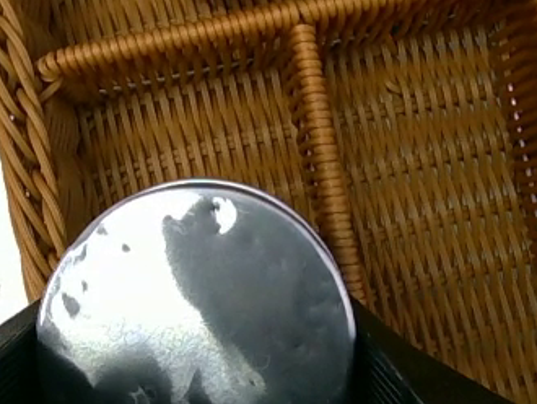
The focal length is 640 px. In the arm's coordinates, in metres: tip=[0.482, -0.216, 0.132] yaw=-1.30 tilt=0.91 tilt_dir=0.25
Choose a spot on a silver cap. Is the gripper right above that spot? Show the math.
Silver cap: pixel (192, 339)
Going straight down, the gripper lands at: (201, 301)
Gap right in the picture ≈ -0.001 m
Gap up in the picture ≈ -0.004 m
Picture right, in the arm's axes = (cos(yaw), sin(yaw)) = (cos(-1.30), sin(-1.30)) = (0.267, -0.964)
Picture up, in the arm's axes = (-sin(yaw), cos(yaw)) = (0.964, 0.267)
Move = gap right × picture right + gap up × picture up = -0.001 × (0.267, -0.964) + (-0.004) × (0.964, 0.267) = (-0.004, 0.000) m
New position = tip + move = (0.482, -0.216) + (-0.004, 0.000) = (0.478, -0.216) m
Distance to move = √((-0.004)² + 0.000²) = 0.004 m
Lined up (within 0.02 m)? 0.004 < 0.02, so yes
